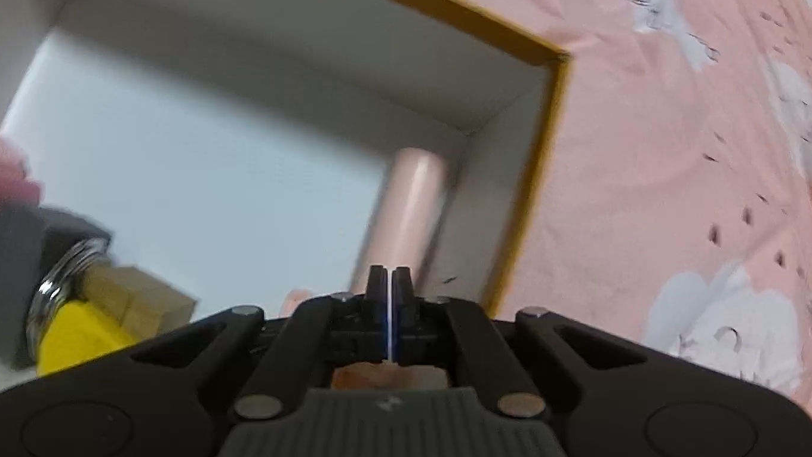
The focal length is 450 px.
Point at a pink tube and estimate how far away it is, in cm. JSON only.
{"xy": [403, 223], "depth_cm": 24.3}
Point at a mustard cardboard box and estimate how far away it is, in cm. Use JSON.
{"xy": [214, 88], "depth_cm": 24.1}
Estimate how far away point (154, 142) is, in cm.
22.9
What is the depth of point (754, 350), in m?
0.24
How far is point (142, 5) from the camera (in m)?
0.23
